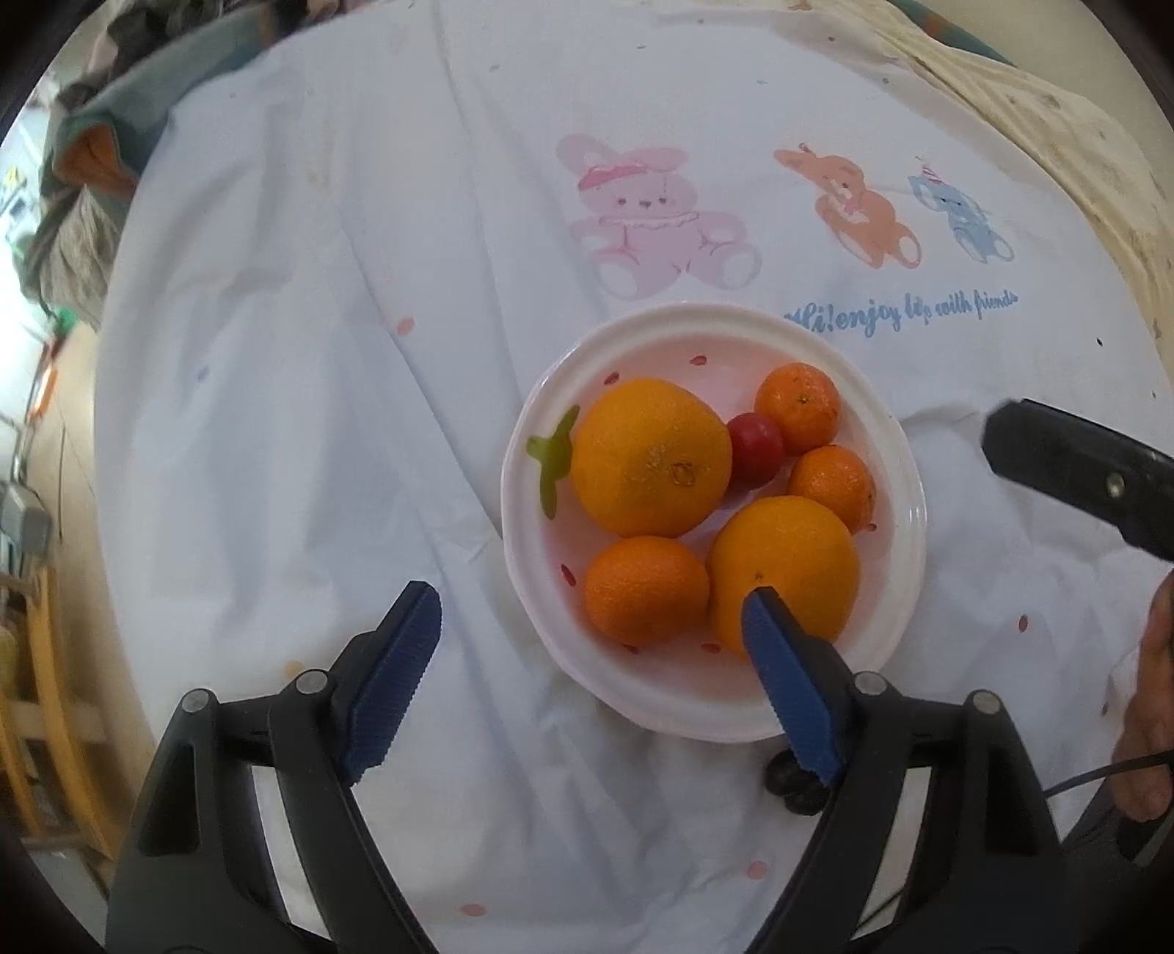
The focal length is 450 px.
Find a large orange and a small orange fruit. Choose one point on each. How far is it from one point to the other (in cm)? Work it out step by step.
Large orange: at (650, 448), depth ≈ 15.3 cm
Small orange fruit: at (646, 588), depth ≈ 14.8 cm
Gap across the image ≈ 4.7 cm
Depth gap = 15.3 − 14.8 = 0.5 cm
Distance = √(gap across the image² + depth gap²) = √(4.7² + 0.5²) = 4.7 cm
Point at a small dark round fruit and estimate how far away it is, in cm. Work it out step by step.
Location: (756, 439)
Opposite edges: (754, 411), (759, 487)
Size in the image = √((759 − 754)² + (487 − 411)²) = 76 px
Real size ≈ 3.2 cm
Depth = focal length × real size / size in the image = 450 × 3.2 / 76 = 18.9 cm
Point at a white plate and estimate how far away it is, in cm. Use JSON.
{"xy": [682, 687], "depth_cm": 16.1}
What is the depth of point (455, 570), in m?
0.175
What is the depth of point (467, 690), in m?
0.155
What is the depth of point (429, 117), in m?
0.258
